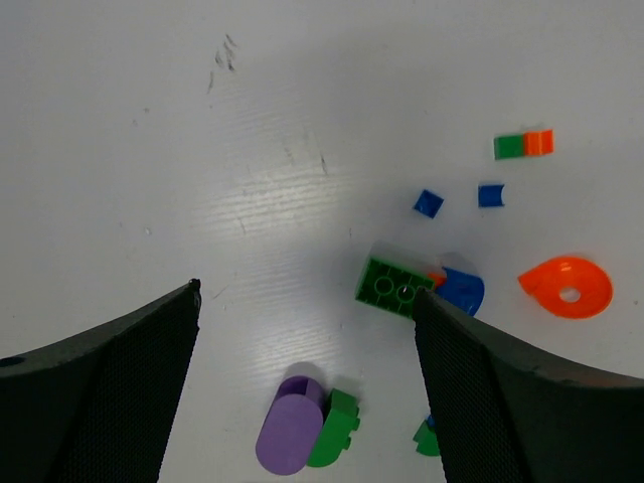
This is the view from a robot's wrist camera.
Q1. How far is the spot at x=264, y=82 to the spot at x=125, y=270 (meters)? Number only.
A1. 0.177

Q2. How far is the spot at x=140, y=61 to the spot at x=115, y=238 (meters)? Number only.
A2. 0.133

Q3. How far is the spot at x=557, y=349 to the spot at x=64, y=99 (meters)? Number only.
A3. 0.414

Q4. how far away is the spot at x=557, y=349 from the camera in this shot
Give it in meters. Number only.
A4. 0.291

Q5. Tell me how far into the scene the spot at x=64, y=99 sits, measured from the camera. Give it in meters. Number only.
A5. 0.292

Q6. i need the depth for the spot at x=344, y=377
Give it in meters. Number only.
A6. 0.302

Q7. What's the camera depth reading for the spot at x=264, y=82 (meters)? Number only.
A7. 0.283

